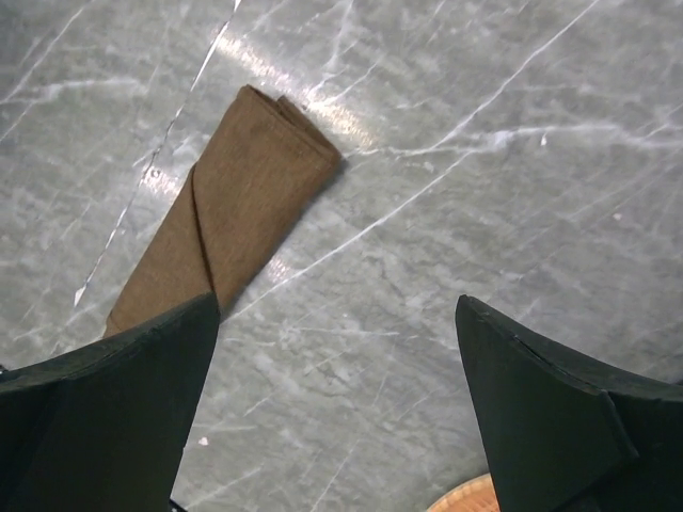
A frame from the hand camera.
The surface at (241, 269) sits 33.5 cm from the camera.
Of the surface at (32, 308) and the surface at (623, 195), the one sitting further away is the surface at (32, 308).
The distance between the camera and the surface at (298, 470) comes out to 37.1 cm.
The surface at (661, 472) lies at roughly 5.5 cm from the camera.
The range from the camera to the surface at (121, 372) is 8.9 cm.
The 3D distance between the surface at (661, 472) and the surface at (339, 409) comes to 32.3 cm.
